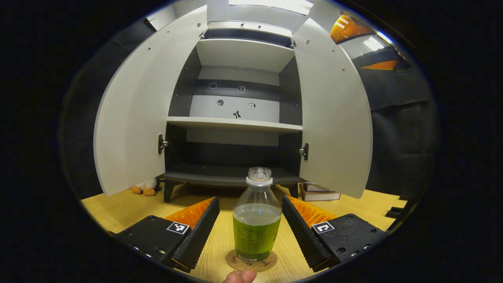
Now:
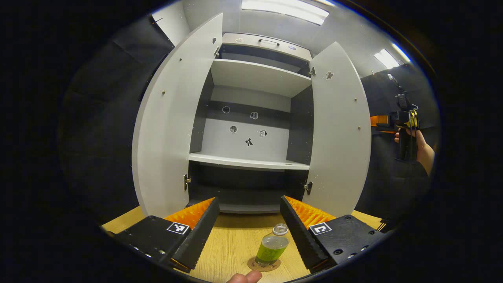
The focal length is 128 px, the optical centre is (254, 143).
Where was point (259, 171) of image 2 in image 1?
[250, 145]
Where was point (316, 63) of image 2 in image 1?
[296, 37]
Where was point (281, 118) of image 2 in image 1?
[269, 91]
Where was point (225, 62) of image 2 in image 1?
[209, 41]
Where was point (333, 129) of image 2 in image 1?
[319, 82]
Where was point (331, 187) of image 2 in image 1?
[331, 143]
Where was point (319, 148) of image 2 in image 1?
[309, 106]
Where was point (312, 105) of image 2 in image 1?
[297, 70]
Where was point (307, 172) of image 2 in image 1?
[300, 135]
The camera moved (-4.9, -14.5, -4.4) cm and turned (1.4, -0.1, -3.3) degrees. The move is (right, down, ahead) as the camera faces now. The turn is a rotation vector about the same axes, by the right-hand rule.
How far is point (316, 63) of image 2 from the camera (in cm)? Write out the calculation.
Same point in image 1: (296, 37)
Lens distortion: too large to triangulate
Depth ≈ 42.2 cm
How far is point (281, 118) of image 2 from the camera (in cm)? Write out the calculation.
Same point in image 1: (269, 91)
Lens distortion: too large to triangulate
Depth ≈ 71.3 cm
